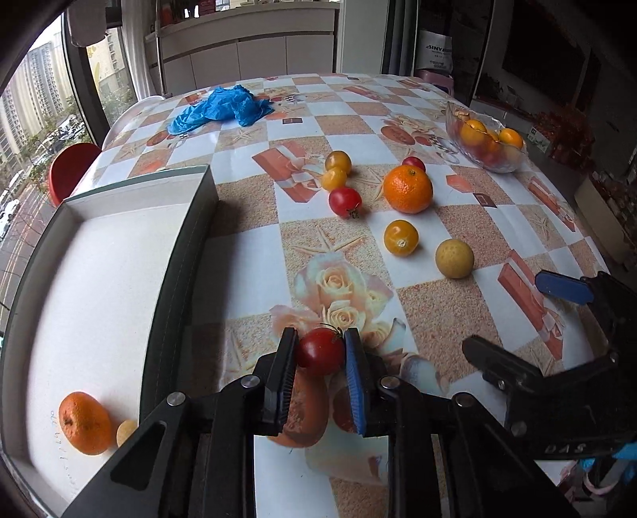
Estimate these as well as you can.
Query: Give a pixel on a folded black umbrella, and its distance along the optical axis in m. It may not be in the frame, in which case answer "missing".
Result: missing
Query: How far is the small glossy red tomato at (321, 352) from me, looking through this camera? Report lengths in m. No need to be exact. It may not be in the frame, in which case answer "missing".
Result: 0.11 m
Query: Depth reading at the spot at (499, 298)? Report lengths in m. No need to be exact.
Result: 0.14 m
